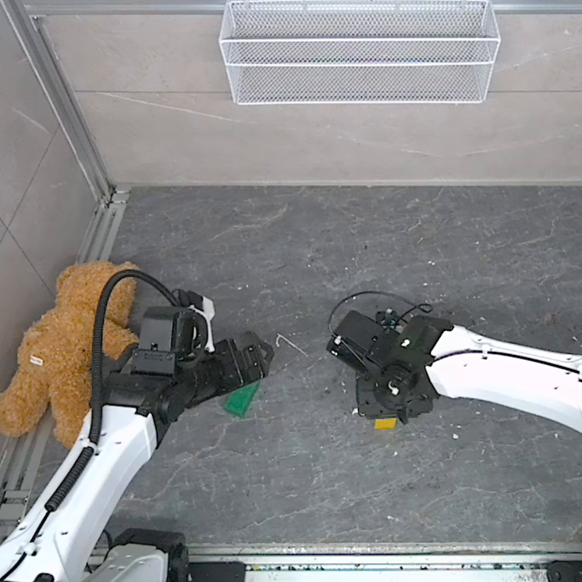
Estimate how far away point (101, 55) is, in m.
1.02
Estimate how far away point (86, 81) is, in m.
1.07
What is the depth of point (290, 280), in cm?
108.0
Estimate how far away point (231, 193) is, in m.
1.23
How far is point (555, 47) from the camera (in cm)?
102.0
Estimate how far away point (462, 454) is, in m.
0.87
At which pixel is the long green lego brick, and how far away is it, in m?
(239, 401), 0.906 m
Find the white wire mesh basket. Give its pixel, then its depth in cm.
(268, 61), 95.6 cm
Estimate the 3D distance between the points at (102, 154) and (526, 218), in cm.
90.7
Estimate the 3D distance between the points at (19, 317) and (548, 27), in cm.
102.3
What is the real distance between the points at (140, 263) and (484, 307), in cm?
66.6
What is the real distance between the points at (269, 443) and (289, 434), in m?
0.03
